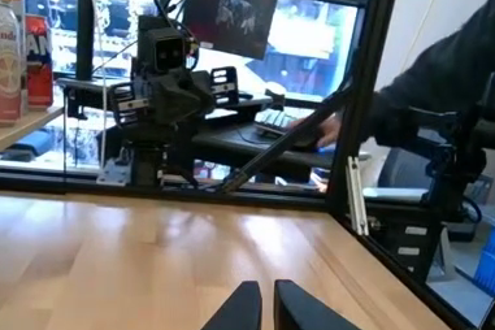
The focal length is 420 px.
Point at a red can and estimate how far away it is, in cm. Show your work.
Location: (37, 30)
Edge pixels: (37, 15), (41, 106)
Apparent span = sqrt((41 - 37)**2 + (106 - 15)**2) = 91 px
Physical span ~ 11.6 cm
Distance from the camera = focal length * physical span / apparent span = 420 * 11.6 / 91 = 53.5 cm
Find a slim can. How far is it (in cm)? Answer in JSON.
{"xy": [3, 26], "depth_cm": 42.1}
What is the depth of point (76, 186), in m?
0.727
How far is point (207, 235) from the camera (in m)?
0.623
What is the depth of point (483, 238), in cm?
312.3
